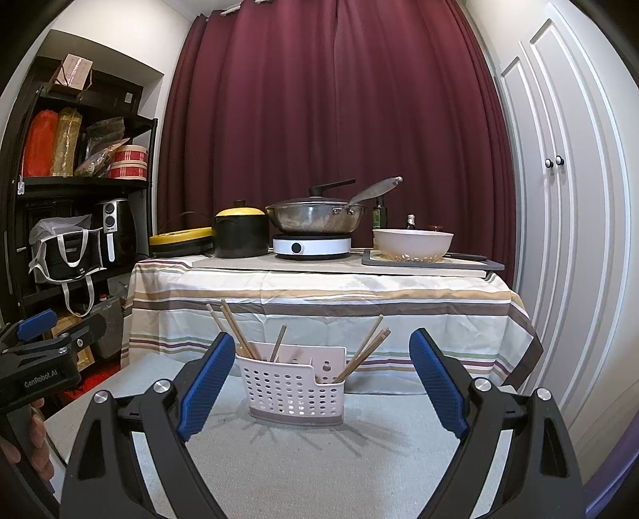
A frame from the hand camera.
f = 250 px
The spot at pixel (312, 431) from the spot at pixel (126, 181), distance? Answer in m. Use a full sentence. The segment joining the spot at pixel (312, 431) and the spot at pixel (126, 181) has a length of 1.183m.
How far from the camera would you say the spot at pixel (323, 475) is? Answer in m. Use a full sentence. The spot at pixel (323, 475) appears at a camera distance of 0.273m.
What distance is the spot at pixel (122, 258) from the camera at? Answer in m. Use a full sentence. In this image, the depth of the spot at pixel (122, 258) is roughly 0.816m.
